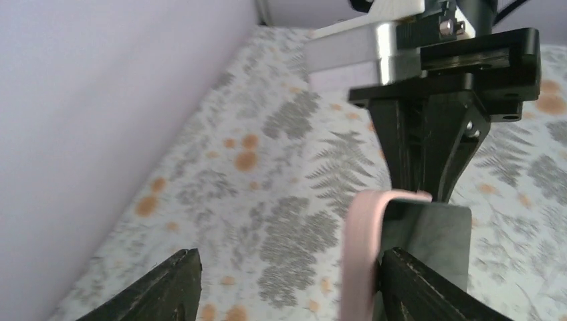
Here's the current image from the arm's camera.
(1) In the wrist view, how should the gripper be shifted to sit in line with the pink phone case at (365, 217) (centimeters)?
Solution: Jog 2.5 centimetres right and 1.4 centimetres up.
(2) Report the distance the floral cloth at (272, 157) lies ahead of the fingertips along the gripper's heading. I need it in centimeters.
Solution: About 37.1 centimetres.
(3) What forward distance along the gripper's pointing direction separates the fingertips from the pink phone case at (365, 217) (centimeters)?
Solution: 0.7 centimetres ahead.
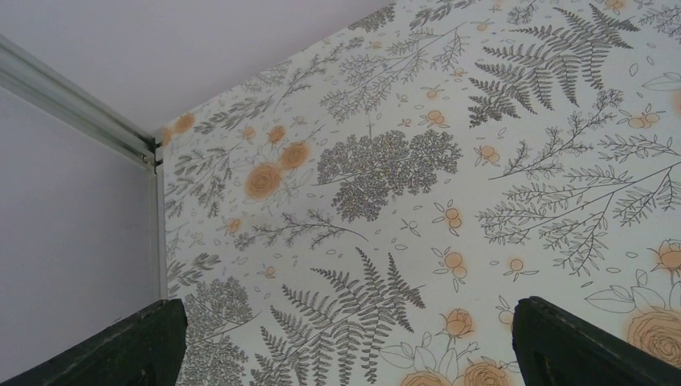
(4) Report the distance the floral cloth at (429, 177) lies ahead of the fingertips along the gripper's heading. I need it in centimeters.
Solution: About 20.0 centimetres.
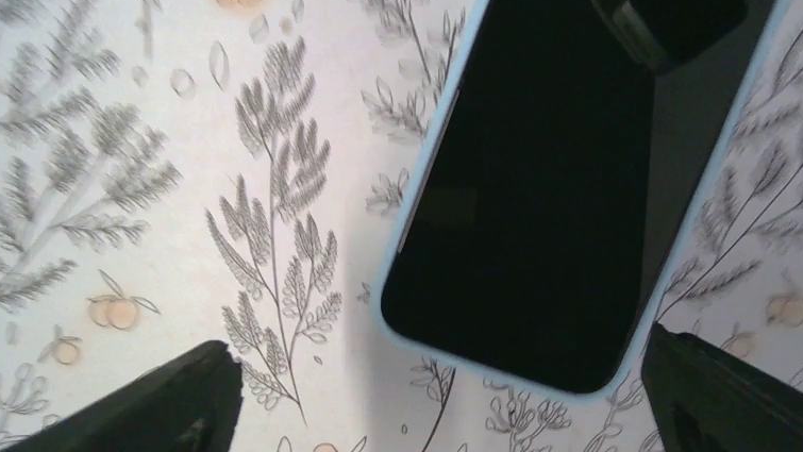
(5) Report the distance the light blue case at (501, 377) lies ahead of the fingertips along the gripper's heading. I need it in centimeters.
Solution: About 2.9 centimetres.
